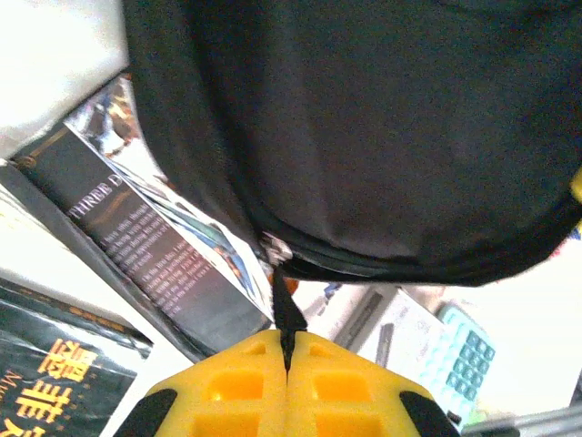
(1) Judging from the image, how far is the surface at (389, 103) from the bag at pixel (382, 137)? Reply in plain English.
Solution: It comes to 22 millimeters.
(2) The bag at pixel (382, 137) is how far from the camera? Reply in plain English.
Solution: Looks like 224 millimeters.
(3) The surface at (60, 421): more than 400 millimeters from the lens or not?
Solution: No
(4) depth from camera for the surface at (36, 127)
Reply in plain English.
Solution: The surface at (36, 127) sits about 211 millimeters away.
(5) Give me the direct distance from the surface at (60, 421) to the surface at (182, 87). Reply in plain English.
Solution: Roughly 234 millimeters.
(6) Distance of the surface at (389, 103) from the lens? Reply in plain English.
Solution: Roughly 223 millimeters from the viewpoint.
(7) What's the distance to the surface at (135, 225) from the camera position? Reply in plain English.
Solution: Approximately 232 millimeters.
